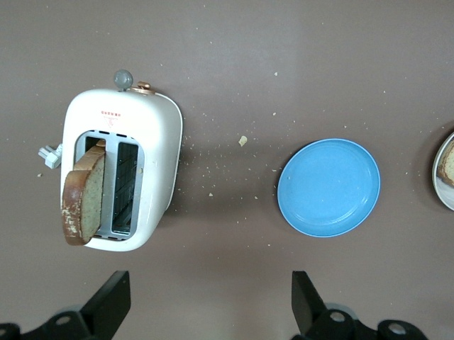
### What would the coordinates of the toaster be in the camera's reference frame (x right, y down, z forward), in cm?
(-11.6, -6.5, 33.9)

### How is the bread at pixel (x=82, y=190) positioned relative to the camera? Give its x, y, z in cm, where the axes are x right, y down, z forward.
(-15.8, 1.9, 29.4)

